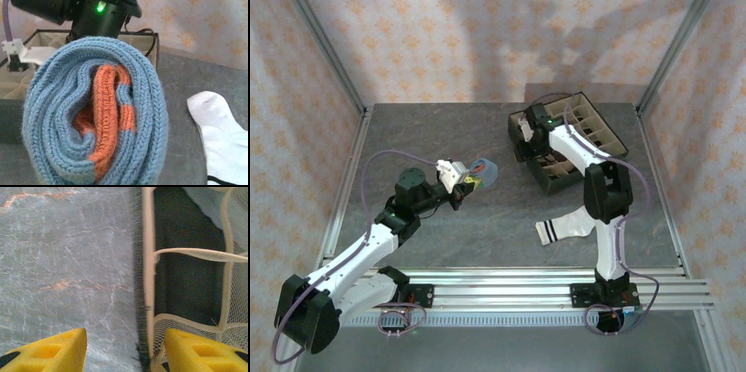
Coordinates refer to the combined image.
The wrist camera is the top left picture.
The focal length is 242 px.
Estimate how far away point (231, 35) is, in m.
0.67
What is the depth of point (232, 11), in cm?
63.4
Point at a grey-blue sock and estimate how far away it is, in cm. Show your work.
Position in the image: (91, 134)
Edge pixels: (31, 81), (156, 181)
Span in pixels = √((156 − 31)² + (181 − 81)²) = 160 px
Actual span ≈ 4.8 cm
Depth = focal length × actual span ÷ span in pixels = 242 × 4.8 ÷ 160 = 7.3 cm
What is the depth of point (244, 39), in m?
0.65
